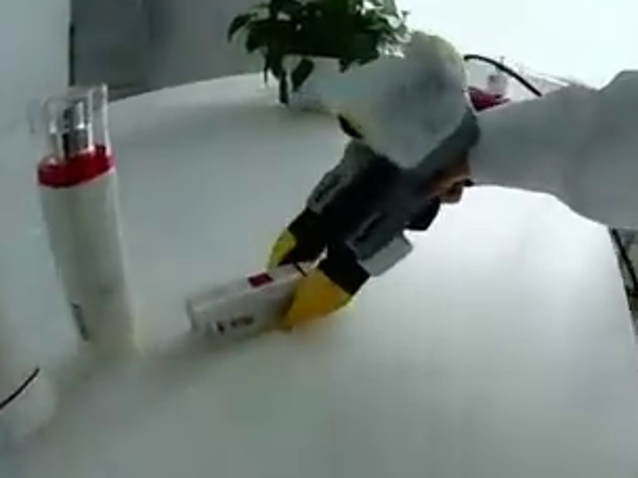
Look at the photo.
Guess how far the spot at column 183, row 53 is from the lens.
Answer:
266.3 centimeters
What depth would a depth sensor at the camera report for the spot at column 175, row 344?
Answer:
27.5 centimeters
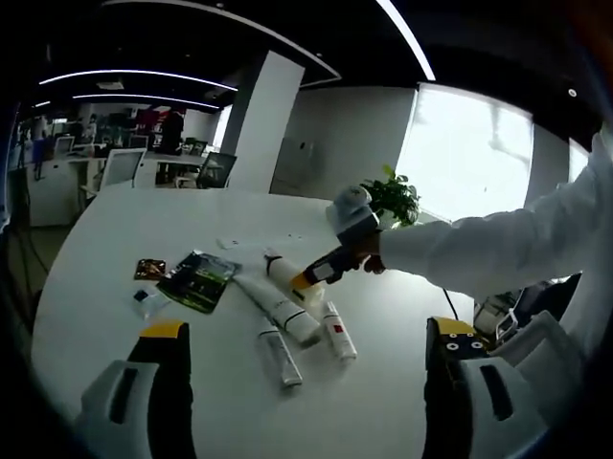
Guess how far the spot at column 287, row 383 is from the lens.
Answer:
17.5 centimeters
What depth would a depth sensor at the camera report for the spot at column 333, row 374?
Answer:
21.9 centimeters
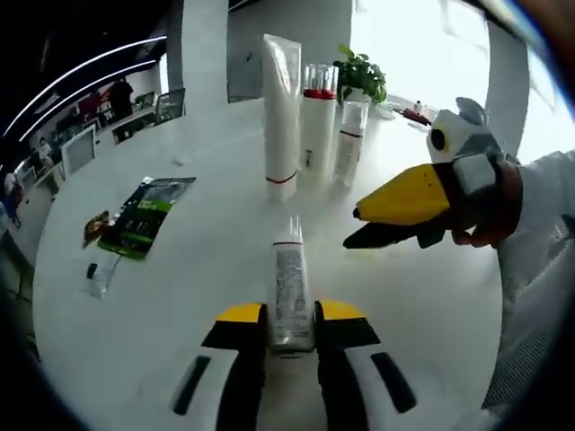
Guess how far the spot at column 319, row 118 is from the lens.
Answer:
22.3 centimeters
What depth would a depth sensor at the camera report for the spot at column 343, row 209?
Answer:
22.7 centimeters
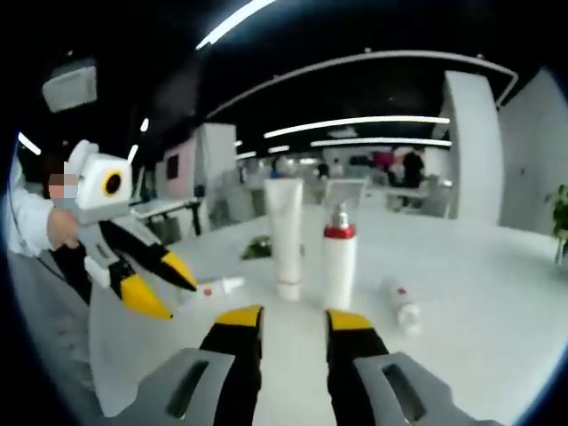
Guess how far the spot at column 147, row 244 is from the lens.
Answer:
15.4 centimeters
What depth would a depth sensor at the camera report for the spot at column 317, row 237?
Answer:
58.6 centimeters
